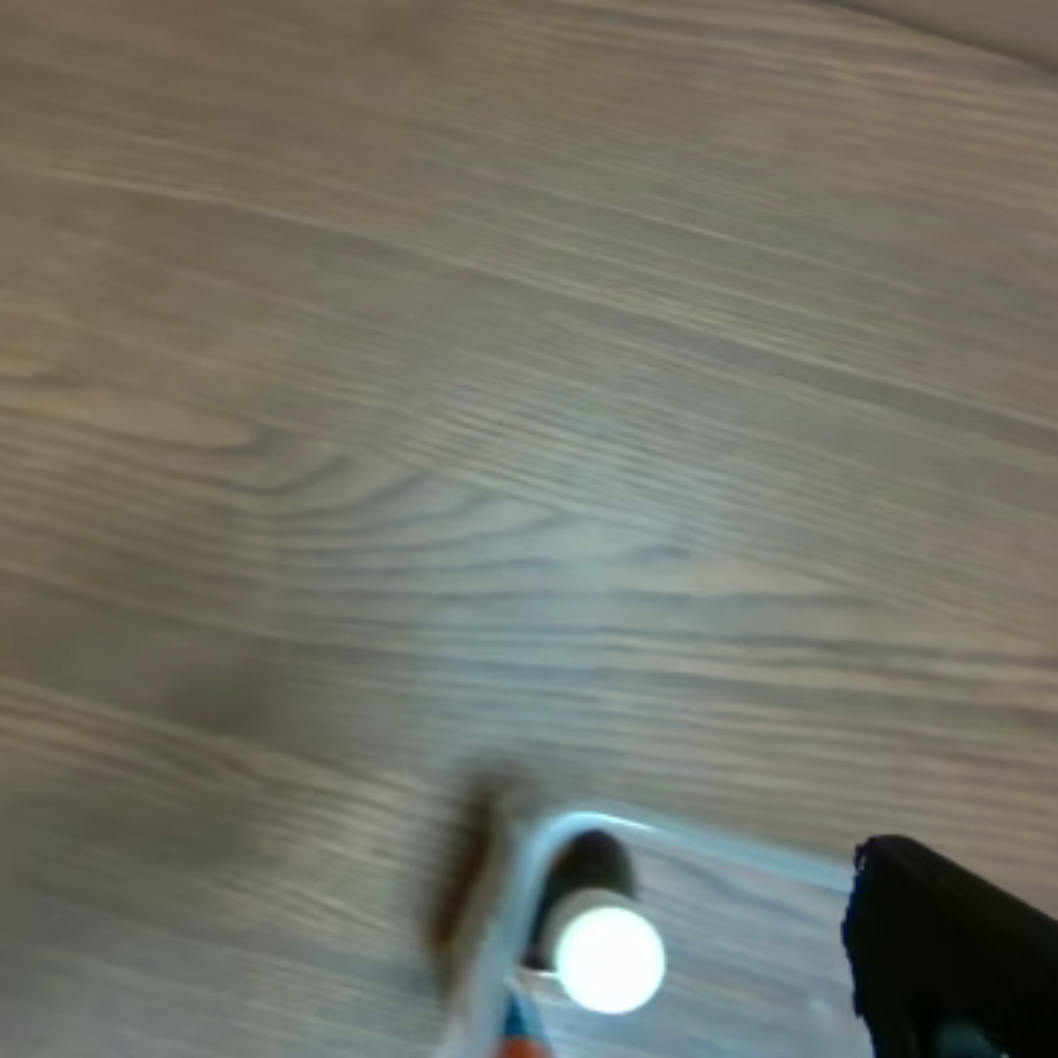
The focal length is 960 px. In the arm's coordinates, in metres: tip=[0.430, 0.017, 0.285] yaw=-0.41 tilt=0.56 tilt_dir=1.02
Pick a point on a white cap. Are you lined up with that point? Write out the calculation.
White cap: at (601, 938)
Where the gripper would land: (346, 682)
Error right in the picture ≈ 0.071 m
Error up in the picture ≈ -0.065 m
Picture right, in the arm's axes = (cos(yaw), sin(yaw)) = (cos(-0.41), sin(-0.41)) = (0.917, -0.399)
Picture up, in the arm's axes = (-sin(yaw), cos(yaw)) = (0.399, 0.917)
Move = error right * picture right + error up * picture up = 0.071 * (0.917, -0.399) + (-0.065) * (0.399, 0.917) = (0.039, -0.088) m
New position = tip + move = (0.430, 0.017) + (0.039, -0.088) = (0.469, -0.071) m
Length of the move = sqrt(0.039^2 + (-0.088)^2) = 0.096 m
Lined up (within 0.02 m)? 0.096 >= 0.02, so no
